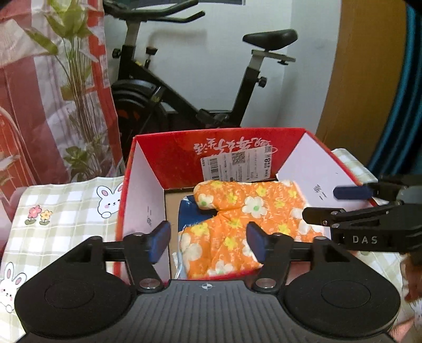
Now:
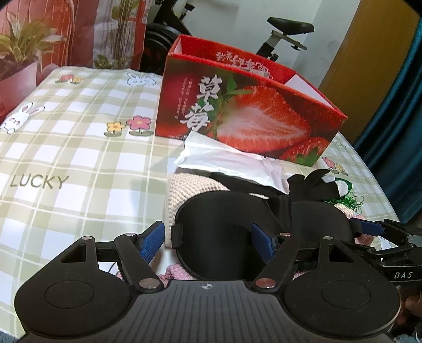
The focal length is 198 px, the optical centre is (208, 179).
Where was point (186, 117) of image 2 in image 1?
hidden
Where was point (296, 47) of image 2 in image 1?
[283, 62]
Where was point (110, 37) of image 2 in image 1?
[71, 123]
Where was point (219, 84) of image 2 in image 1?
hidden
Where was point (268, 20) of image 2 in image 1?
[244, 39]
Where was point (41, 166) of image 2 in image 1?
out of view
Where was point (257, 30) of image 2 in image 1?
[237, 53]
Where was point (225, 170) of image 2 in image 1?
out of view
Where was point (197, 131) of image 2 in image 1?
hidden
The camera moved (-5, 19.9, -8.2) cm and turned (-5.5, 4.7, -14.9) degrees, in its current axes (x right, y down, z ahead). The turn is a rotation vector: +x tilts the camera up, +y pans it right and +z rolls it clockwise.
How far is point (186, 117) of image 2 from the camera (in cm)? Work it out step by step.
Match in image 1: hidden, so can't triangulate
Estimated depth ≈ 27.3 cm
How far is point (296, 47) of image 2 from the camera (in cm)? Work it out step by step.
Match in image 1: (283, 62)
Lens distortion: too large to triangulate
Estimated depth ≈ 82.0 cm
